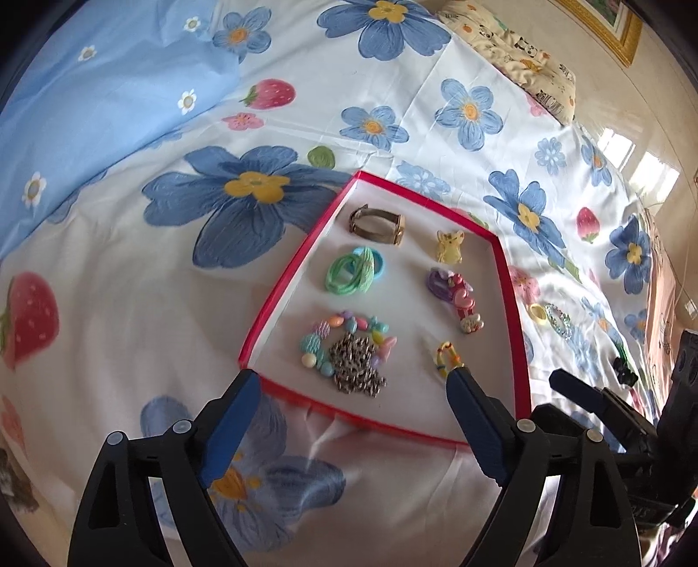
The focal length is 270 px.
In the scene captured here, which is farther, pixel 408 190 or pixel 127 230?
pixel 408 190

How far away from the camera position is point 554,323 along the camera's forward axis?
32.9 cm

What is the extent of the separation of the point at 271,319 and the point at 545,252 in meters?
0.60

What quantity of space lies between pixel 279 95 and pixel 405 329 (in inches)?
22.13

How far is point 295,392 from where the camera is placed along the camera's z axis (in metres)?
0.13

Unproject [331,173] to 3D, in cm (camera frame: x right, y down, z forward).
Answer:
(-3.3, -18.8, 37.2)

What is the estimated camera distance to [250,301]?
19.9 cm

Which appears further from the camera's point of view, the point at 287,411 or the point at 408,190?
the point at 408,190

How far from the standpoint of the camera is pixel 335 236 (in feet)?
0.85

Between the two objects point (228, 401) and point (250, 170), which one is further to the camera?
point (250, 170)

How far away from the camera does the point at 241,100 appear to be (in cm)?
43.9

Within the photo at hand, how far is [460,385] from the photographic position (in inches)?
3.74

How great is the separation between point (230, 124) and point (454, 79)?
47.1 centimetres

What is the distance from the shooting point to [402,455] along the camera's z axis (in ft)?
0.48

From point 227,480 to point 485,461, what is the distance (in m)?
0.14

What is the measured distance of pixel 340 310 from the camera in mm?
207

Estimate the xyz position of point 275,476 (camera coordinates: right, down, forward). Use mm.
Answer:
(-46, 104, 128)
